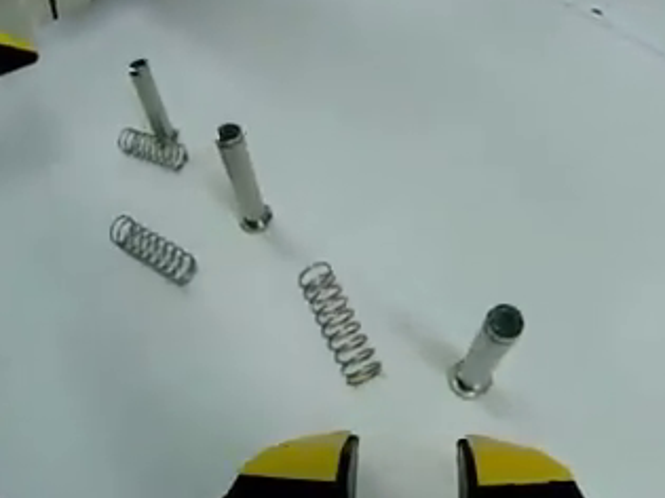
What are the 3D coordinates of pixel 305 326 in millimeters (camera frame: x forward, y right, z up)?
(189, -12, -33)

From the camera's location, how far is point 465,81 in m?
0.277

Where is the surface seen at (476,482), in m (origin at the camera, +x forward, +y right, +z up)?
(0.085, 0.030, -0.051)

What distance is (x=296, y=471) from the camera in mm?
90

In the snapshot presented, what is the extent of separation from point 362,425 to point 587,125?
22.9 cm

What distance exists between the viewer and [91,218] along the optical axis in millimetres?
236

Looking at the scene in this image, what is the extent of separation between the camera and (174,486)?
154 millimetres

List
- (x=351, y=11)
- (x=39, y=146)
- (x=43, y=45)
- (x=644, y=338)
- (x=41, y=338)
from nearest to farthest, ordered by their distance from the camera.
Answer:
(x=644, y=338) < (x=41, y=338) < (x=39, y=146) < (x=351, y=11) < (x=43, y=45)

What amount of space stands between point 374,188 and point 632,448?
175mm

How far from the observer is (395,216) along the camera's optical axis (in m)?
0.217

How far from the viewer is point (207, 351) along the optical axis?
18.6cm

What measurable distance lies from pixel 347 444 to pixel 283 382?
0.252ft

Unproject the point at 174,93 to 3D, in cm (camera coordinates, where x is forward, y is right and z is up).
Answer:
(29.5, -11.6, 11.0)

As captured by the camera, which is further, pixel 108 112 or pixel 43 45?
pixel 43 45

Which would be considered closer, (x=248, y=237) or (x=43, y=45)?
(x=248, y=237)

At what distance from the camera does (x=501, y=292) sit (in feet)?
0.620

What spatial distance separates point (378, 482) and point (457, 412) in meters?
0.041

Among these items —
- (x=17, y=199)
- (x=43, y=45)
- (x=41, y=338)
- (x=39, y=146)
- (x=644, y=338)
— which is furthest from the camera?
(x=43, y=45)

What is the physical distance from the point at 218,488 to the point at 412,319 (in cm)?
10.7

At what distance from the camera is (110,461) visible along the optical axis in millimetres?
161

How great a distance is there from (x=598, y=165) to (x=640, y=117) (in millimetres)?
78

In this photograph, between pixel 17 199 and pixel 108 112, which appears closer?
pixel 17 199

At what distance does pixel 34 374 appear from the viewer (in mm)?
185
